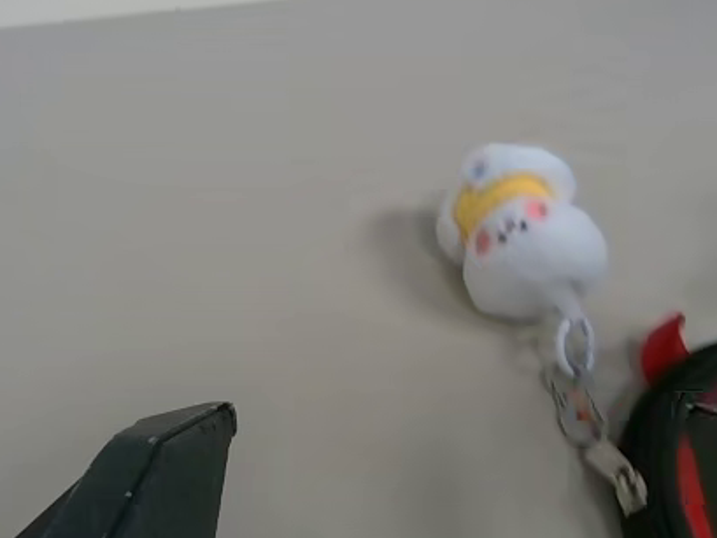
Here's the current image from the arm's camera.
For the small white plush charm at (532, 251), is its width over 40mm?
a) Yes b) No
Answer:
a) Yes
